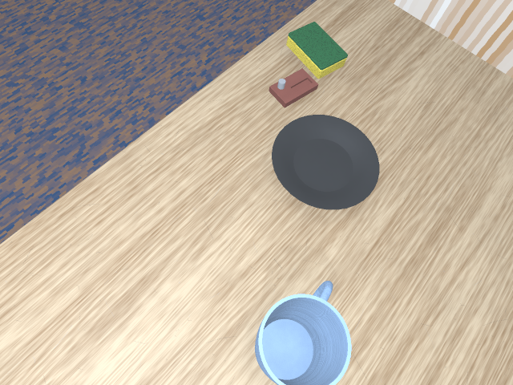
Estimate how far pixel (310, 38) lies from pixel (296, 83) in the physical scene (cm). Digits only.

11

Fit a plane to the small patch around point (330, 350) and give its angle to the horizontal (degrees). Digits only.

86

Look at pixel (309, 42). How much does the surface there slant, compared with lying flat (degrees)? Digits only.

0

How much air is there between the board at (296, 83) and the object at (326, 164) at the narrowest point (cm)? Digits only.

4

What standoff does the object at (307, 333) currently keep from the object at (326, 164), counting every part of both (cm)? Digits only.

13

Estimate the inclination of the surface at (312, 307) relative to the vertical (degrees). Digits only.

3

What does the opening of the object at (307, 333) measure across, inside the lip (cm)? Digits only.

9

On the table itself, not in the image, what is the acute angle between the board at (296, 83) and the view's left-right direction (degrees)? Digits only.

38

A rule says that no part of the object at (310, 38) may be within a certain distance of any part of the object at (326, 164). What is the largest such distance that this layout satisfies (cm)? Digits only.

10

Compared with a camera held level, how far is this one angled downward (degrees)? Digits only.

64

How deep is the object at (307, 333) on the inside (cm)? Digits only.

13

